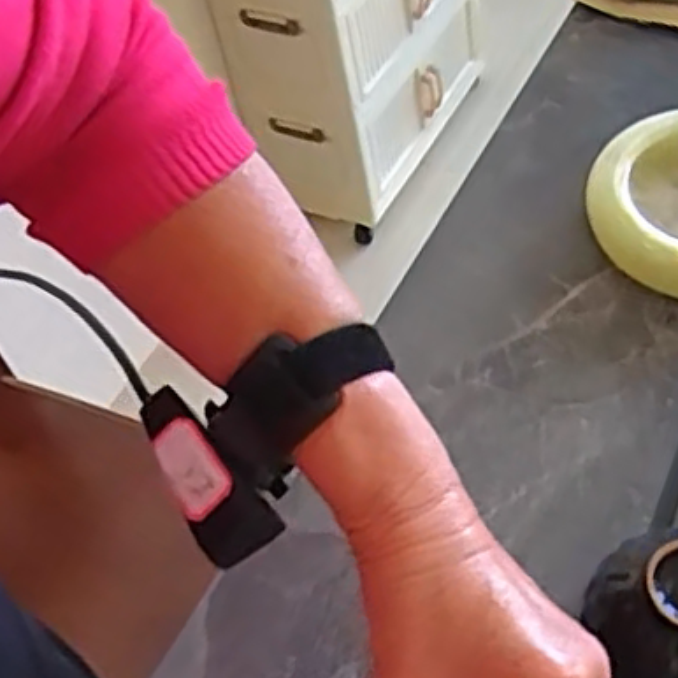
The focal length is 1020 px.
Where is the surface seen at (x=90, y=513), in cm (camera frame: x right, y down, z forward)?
(-23.7, 16.6, 104.1)

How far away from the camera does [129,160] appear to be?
14.72 inches

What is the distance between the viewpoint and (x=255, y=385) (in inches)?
15.36

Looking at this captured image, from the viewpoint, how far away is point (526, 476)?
1.768 ft

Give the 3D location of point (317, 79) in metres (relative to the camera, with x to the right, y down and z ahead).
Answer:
(-0.032, -0.383, 1.493)

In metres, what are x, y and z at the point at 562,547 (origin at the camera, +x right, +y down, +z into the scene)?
(0.112, 0.103, 0.510)

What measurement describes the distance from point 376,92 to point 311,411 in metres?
1.26

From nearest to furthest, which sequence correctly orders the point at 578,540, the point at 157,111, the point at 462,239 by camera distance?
the point at 157,111
the point at 578,540
the point at 462,239

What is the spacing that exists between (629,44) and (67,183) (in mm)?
534

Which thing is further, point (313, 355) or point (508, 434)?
point (508, 434)

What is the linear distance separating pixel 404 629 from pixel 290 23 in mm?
1194

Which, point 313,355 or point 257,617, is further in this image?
point 257,617

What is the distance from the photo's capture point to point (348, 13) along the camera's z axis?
1.43m

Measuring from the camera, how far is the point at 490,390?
0.58 m

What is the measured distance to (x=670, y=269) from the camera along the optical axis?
0.59 meters

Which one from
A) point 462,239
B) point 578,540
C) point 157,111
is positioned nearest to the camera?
point 157,111

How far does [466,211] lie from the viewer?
25.88 inches

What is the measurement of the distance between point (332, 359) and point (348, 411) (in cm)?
2.1

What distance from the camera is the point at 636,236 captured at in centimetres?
59.3

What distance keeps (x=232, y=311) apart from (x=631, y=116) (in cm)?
42.6

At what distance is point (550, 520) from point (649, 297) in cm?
16.2

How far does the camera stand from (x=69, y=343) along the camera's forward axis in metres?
1.03
